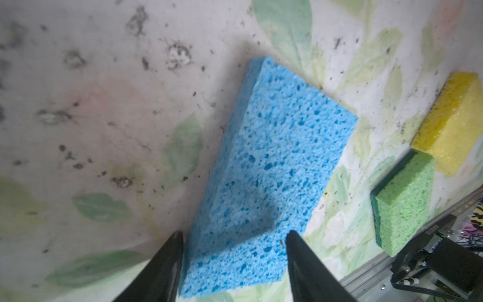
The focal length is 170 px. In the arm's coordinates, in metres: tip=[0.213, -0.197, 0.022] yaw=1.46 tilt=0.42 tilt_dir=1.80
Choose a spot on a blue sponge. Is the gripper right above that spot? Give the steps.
Blue sponge: pixel (272, 161)
Going straight down, the gripper lands at: (234, 243)
Error right in the image ~ 0.019 m
Error up in the image ~ 0.044 m
Image right, in the arm's axes = (cos(yaw), sin(yaw)) = (cos(1.46), sin(1.46)) = (0.111, 0.994)
Image up, in the arm's axes = (-sin(yaw), cos(yaw)) = (-0.994, 0.111)
Move = error right * image right + error up * image up = 0.019 * (0.111, 0.994) + 0.044 * (-0.994, 0.111) = (-0.042, 0.024) m
Target = tip + move = (0.213, -0.197) + (-0.042, 0.024) = (0.171, -0.173) m
Distance to move = sqrt((-0.042)**2 + 0.024**2) = 0.048 m
Lined up (within 0.02 m)? 0.048 >= 0.02, so no
